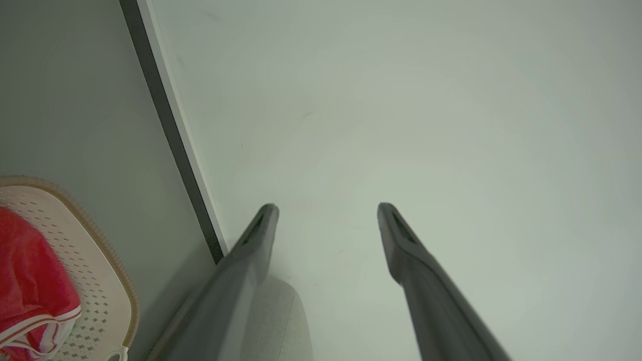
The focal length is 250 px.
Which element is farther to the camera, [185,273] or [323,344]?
[323,344]

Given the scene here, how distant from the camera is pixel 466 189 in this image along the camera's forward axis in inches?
23.84

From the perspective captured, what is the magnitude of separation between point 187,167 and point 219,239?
25.4 cm

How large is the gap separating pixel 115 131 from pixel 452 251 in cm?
88.9

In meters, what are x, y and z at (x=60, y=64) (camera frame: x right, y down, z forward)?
(-0.437, -0.212, 0.387)

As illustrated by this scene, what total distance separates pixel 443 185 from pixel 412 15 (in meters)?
0.379

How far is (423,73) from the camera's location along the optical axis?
1.610ft

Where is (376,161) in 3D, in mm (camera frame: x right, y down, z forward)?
(136, -71, 598)

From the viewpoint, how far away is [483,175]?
582 mm

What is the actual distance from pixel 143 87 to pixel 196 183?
26.5cm

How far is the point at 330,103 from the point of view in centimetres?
54.3

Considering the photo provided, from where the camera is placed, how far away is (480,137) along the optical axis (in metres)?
0.538

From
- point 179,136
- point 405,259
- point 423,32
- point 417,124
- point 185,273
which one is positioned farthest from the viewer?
point 185,273

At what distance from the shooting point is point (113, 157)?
0.490 m

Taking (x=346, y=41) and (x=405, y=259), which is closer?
(x=405, y=259)

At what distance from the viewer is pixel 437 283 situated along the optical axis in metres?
0.069

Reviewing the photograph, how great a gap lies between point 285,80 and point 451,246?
629 mm

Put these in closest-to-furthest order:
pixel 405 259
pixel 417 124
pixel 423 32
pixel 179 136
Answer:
pixel 405 259, pixel 423 32, pixel 417 124, pixel 179 136

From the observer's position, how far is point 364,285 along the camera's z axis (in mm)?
827

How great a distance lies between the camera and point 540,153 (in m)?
0.535

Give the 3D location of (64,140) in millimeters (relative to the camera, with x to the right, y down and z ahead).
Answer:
(-439, -87, 401)

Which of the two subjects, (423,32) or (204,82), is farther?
(204,82)

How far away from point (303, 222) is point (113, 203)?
1.467 feet
